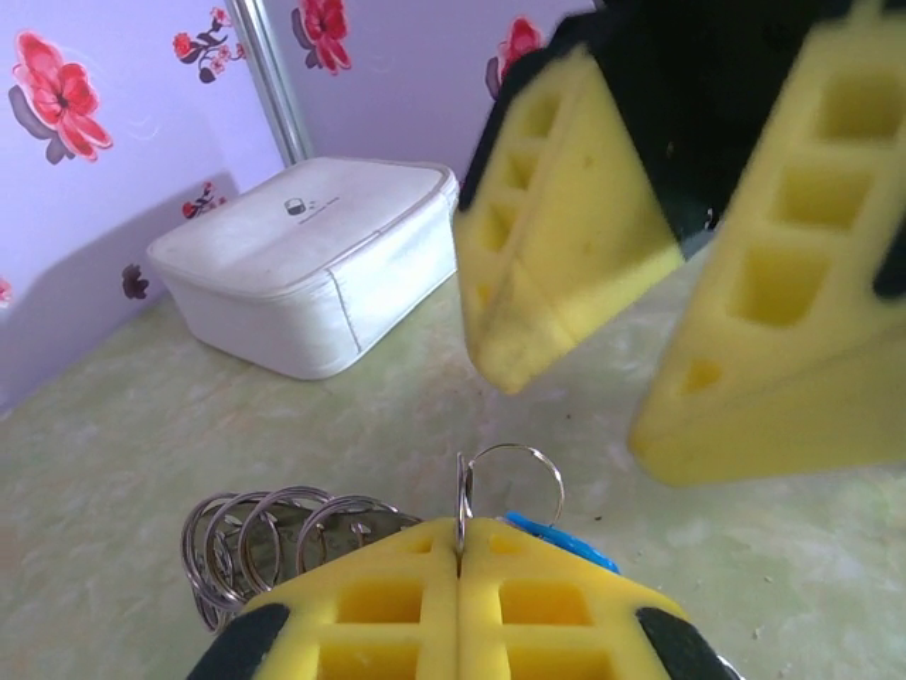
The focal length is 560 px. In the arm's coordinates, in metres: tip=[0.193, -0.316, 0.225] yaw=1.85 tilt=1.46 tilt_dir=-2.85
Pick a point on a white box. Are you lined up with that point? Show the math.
White box: pixel (290, 276)
Spot straight below the gripper: below the image
Offset right in the image ≈ -0.155 m
Offset up in the image ≈ 0.320 m
Image right, in the arm's axes = (cos(yaw), sin(yaw)) = (cos(1.85), sin(1.85)) = (-0.276, 0.961)
Image up, in the arm's axes = (-sin(yaw), cos(yaw)) = (-0.961, -0.276)
Move = offset right × image right + offset up × image up = -0.155 × (-0.276, 0.961) + 0.320 × (-0.961, -0.276) = (-0.265, -0.237) m
Target = tip + move = (0.193, -0.316) + (-0.265, -0.237) = (-0.072, -0.553) m
Length of the move = √((-0.265)² + (-0.237)²) = 0.356 m
Lined up (within 0.02 m)? 0.356 ≥ 0.02, so no
